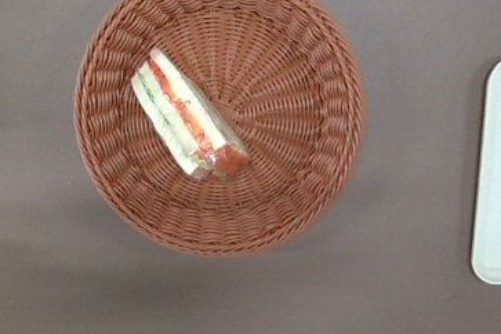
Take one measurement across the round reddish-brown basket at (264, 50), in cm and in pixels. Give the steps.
Real size ≈ 28.9 cm
Edge pixels: (75, 108), (362, 108)
Size in the image = 362 − 75 = 287 px
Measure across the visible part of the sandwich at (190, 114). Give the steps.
Real size ≈ 5.7 cm
Edge pixels: (161, 139), (208, 99)
Size in the image = √((208 − 161)² + (139 − 99)²) = 62 px
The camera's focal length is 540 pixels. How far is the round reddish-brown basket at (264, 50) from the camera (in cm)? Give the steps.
Depth = focal length × real size / size in the image = 540 × 28.9 / 287 = 54.4 cm
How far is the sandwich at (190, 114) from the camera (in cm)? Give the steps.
Depth = focal length × real size / size in the image = 540 × 5.7 / 62 = 49.6 cm
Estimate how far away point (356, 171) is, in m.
0.612
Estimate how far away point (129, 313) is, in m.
0.668
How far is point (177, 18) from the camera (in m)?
0.552
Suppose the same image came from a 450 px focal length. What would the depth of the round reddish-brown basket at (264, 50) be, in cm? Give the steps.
Depth = focal length × real size / size in the image = 450 × 28.9 / 287 = 45.3 cm
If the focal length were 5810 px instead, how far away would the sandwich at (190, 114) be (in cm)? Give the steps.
Depth = focal length × real size / size in the image = 5810 × 5.7 / 62 = 534.1 cm
